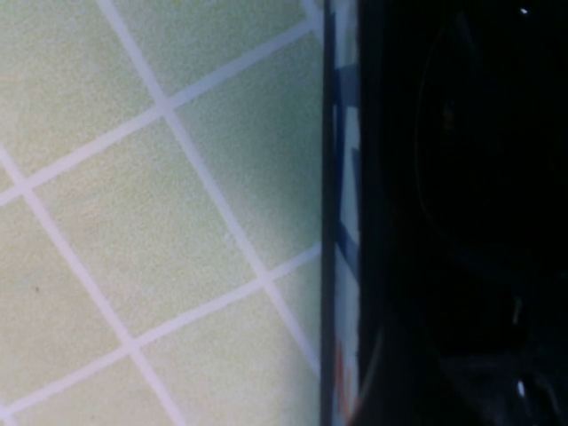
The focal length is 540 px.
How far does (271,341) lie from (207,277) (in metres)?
0.023

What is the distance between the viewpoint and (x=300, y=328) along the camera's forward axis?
13.6cm

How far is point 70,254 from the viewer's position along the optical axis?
130 millimetres

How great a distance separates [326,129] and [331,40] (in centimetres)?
1.9

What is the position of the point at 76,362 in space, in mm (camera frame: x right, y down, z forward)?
(-52, 35, 137)

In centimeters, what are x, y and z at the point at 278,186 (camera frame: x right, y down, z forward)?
(-0.1, -0.9, 12.7)

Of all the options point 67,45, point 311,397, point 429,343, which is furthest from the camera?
point 311,397

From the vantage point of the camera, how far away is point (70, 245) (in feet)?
0.426

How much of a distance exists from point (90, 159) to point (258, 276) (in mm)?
48

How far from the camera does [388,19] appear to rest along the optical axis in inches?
4.62

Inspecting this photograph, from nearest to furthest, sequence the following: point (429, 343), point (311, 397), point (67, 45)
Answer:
1. point (429, 343)
2. point (67, 45)
3. point (311, 397)

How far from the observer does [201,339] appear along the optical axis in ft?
0.446

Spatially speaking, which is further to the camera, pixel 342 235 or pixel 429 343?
pixel 342 235

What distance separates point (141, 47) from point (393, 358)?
8.4 cm

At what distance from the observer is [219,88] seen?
121 mm

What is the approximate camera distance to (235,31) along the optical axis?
0.118 meters

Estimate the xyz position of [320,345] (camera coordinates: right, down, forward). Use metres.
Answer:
(0.010, 0.031, 0.137)

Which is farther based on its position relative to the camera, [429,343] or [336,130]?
[336,130]

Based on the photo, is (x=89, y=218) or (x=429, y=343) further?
(x=89, y=218)

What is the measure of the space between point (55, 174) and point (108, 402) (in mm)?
60

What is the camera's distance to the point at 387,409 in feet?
0.227

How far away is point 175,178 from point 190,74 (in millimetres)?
24

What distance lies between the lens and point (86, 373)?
0.138 meters
